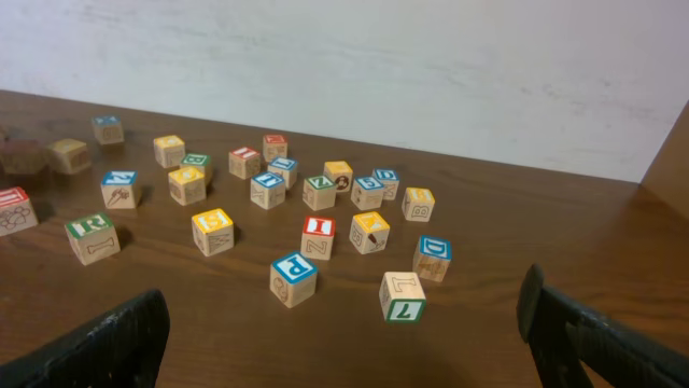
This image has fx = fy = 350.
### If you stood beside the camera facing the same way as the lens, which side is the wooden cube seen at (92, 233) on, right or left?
Left

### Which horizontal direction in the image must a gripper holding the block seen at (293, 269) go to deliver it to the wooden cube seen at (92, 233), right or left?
Left

